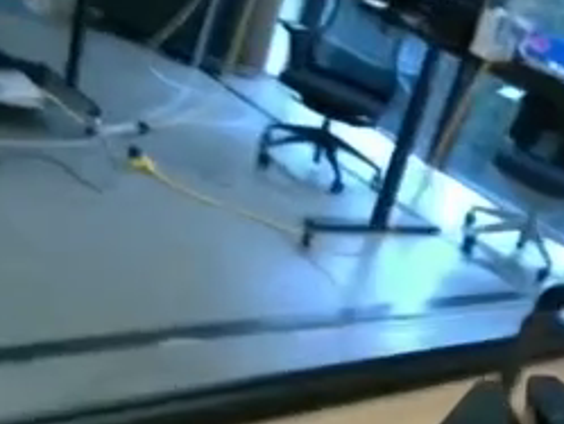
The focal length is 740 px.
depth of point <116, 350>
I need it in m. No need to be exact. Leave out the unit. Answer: 2.0
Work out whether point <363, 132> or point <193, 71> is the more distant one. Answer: point <193, 71>
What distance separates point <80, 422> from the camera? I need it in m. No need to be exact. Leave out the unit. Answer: 0.4
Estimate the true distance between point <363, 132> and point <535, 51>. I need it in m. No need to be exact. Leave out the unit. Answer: 2.1
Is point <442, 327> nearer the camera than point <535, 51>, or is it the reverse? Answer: point <535, 51>
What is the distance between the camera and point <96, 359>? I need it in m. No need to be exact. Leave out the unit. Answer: 2.0
